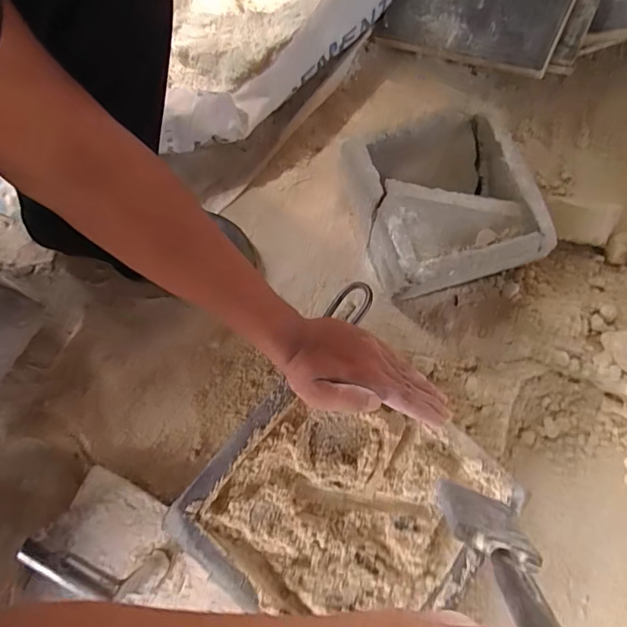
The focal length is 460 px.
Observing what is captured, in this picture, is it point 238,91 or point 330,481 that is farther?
point 238,91

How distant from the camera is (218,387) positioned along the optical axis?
581mm

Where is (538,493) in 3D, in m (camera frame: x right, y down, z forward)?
(0.267, 0.208, 0.560)

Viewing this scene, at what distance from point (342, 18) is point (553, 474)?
63.8 centimetres

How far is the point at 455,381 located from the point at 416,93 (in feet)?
1.36

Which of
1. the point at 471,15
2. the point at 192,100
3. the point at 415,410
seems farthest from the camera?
the point at 471,15

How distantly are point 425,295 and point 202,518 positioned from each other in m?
0.35

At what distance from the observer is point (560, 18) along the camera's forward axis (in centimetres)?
55.5

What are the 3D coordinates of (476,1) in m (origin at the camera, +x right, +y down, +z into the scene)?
(0.230, -0.441, 0.586)

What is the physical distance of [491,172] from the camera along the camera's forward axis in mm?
543

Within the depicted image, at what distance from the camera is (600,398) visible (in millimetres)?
552

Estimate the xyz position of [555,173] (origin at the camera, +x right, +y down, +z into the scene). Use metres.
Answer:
(0.347, -0.203, 0.621)

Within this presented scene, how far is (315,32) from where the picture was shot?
53.6cm

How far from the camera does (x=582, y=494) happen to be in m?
0.56

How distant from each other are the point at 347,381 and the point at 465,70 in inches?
20.88

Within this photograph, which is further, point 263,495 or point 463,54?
point 463,54

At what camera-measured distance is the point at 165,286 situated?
352 mm

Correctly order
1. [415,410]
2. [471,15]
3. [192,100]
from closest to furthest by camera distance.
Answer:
1. [415,410]
2. [192,100]
3. [471,15]

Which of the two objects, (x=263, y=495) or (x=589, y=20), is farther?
(x=589, y=20)

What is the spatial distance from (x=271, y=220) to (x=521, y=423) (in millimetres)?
408

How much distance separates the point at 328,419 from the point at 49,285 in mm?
409

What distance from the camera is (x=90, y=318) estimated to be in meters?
0.59

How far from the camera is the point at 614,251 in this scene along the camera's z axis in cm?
58.0
